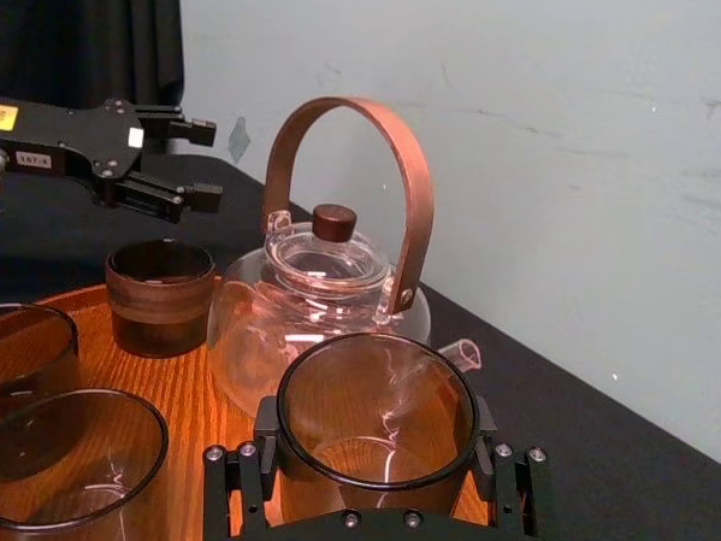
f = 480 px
### What's farther from the viewpoint: the surface at (x=190, y=89) or the surface at (x=195, y=262)? Return JSON.
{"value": "surface at (x=190, y=89)"}

### does the camera sit more than 30 inches from the surface at (x=462, y=177)
Return JSON.
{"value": false}

### Would the surface at (x=456, y=62) be more than 30 inches from the camera in this shot? Return JSON.
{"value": false}

### Farther one, the surface at (x=55, y=100) or the surface at (x=368, y=16)? Return JSON.
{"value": "surface at (x=55, y=100)"}

### How far away from the viewer does the surface at (x=287, y=403) sit (inches)? Return JSON.
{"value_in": 6.7}

### how far away is the surface at (x=456, y=62) from the surface at (x=190, y=89)
(in inches) Return JSON.
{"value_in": 25.1}

### what's the real distance the surface at (x=55, y=100) to the surface at (x=287, y=403)
(in inches) Return JSON.
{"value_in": 38.0}

